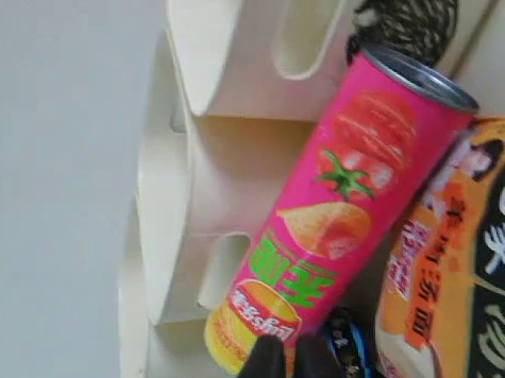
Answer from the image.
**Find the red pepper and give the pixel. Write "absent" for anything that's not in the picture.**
absent

